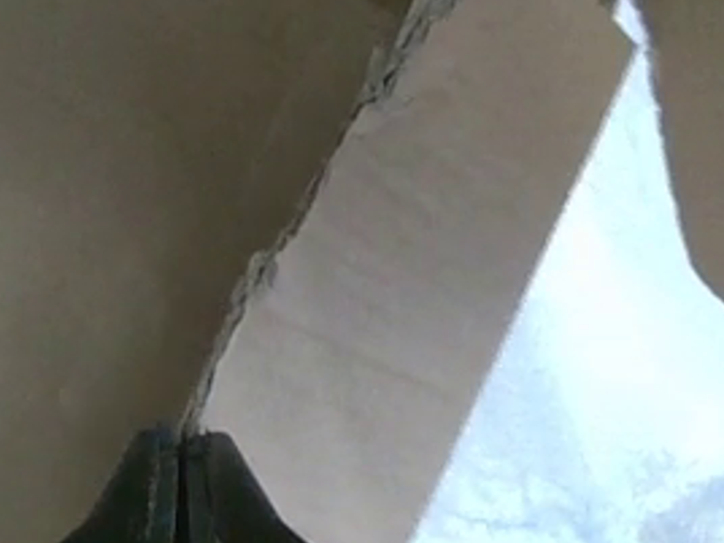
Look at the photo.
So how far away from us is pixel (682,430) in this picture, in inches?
~13 inches
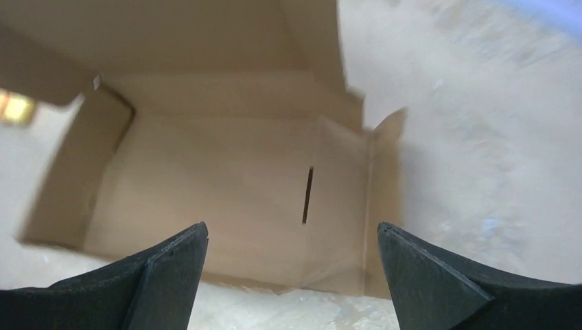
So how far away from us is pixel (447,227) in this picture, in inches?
~13 inches
